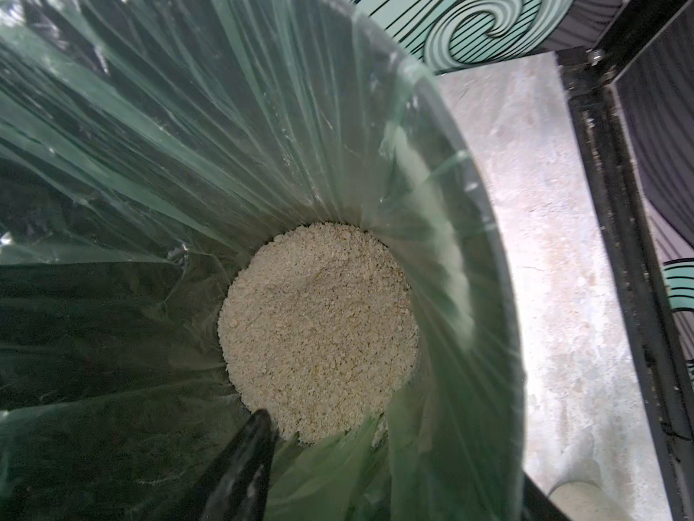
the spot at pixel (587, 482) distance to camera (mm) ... 249
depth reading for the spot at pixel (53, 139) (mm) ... 114
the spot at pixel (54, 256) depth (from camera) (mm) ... 137
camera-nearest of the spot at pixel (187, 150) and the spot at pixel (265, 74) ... spot at pixel (265, 74)
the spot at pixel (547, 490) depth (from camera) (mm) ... 255
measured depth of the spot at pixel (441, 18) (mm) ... 289
